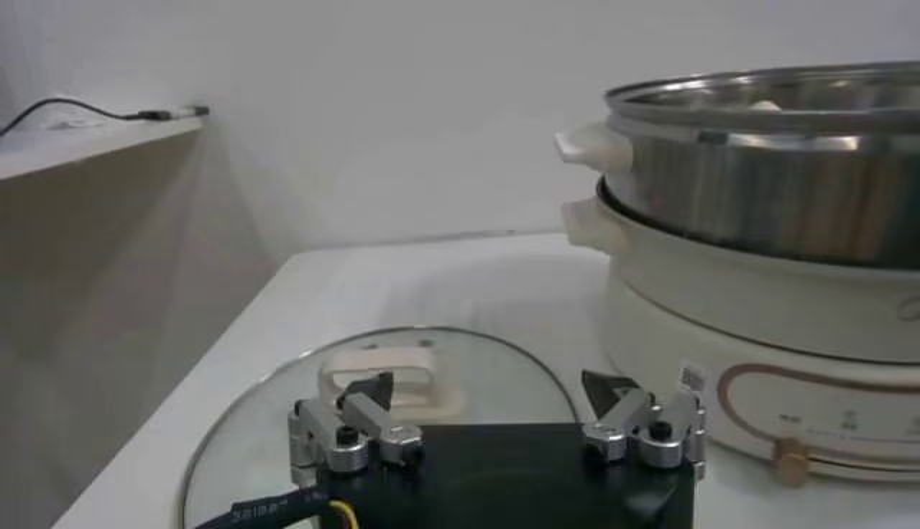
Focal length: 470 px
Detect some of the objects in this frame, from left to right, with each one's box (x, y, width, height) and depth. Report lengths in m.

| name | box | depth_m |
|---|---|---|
| glass pot lid | [178, 326, 400, 202] | 0.321 |
| stainless steel steamer pot | [556, 62, 364, 207] | 0.217 |
| white electric cooker | [564, 188, 356, 298] | 0.261 |

